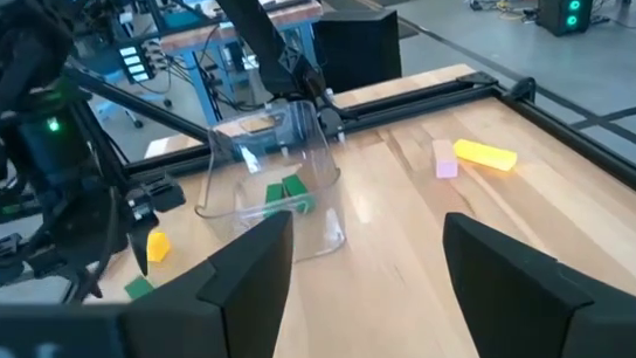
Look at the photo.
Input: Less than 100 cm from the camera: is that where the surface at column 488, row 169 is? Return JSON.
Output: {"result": true}
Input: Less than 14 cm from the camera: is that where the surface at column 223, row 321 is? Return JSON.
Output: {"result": true}
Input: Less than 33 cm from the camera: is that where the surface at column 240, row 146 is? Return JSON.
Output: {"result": false}
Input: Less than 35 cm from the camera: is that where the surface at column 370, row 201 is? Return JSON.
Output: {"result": false}
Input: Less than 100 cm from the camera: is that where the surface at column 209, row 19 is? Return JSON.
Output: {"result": false}
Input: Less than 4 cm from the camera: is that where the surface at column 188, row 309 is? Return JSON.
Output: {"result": false}
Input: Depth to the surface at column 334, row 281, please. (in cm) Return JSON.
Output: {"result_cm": 43.3}
